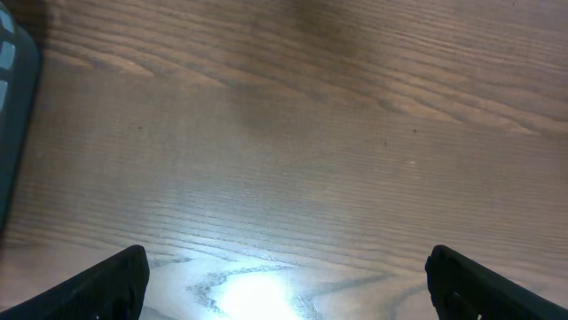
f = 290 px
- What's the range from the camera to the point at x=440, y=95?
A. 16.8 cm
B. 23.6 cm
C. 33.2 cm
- C
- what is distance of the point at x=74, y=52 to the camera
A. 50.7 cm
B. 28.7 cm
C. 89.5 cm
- B
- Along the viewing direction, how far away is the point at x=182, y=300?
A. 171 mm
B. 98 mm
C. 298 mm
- C
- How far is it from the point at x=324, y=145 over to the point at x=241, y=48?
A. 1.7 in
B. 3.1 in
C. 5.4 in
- C
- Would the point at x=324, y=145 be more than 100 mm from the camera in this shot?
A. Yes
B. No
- A
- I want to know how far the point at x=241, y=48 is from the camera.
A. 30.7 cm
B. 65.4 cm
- A
